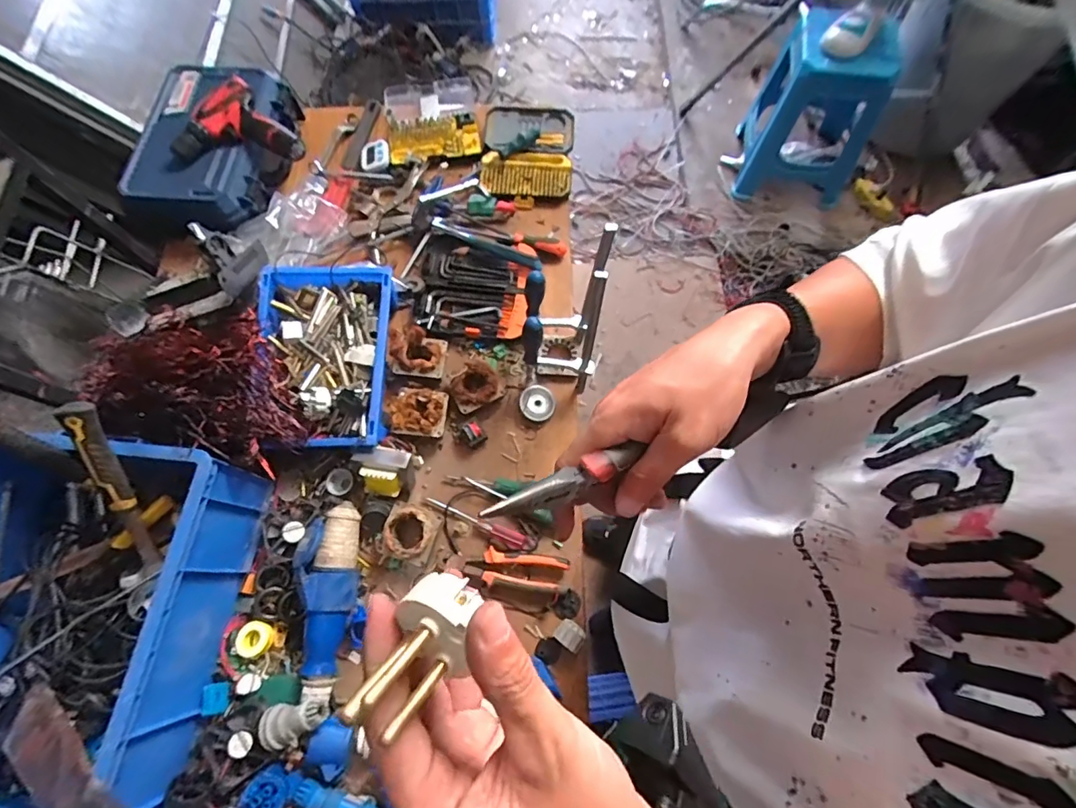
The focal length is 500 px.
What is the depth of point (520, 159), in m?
1.010
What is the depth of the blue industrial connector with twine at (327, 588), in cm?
71.4
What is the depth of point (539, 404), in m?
0.845
